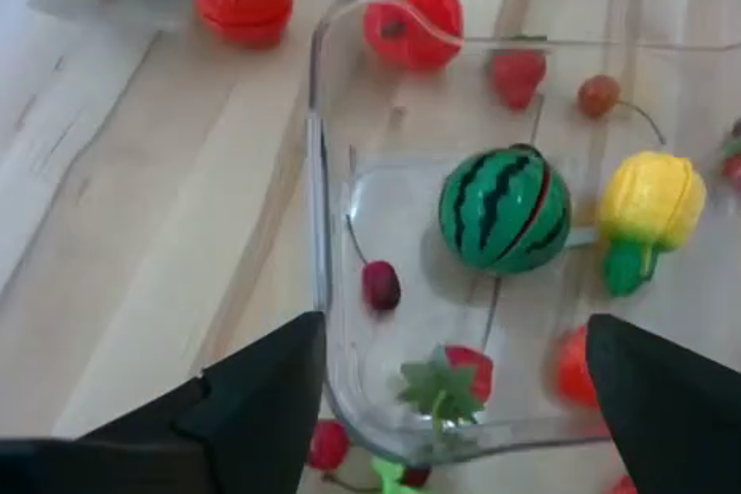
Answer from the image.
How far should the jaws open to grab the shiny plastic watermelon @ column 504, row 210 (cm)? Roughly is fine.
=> Just about 6 centimeters.
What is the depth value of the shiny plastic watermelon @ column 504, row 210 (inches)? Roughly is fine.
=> 9 inches from the camera.
